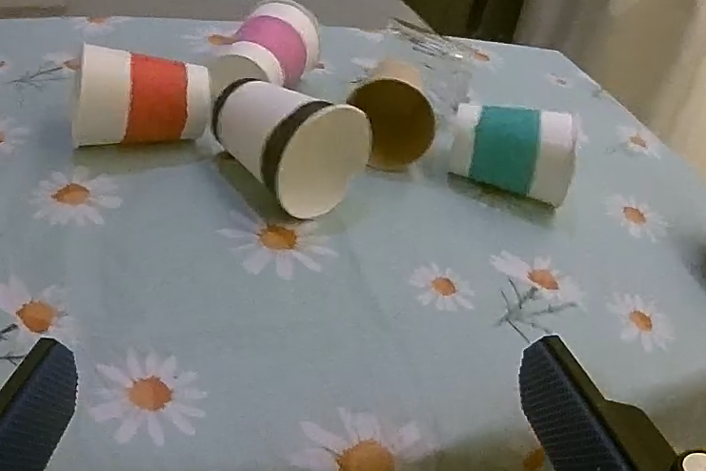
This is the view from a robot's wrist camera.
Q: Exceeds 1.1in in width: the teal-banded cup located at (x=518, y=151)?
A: yes
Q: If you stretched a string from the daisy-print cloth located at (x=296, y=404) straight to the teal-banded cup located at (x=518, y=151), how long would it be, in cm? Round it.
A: 24cm
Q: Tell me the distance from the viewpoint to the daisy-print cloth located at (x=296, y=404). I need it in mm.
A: 259mm
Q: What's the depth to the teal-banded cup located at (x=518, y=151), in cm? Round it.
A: 39cm
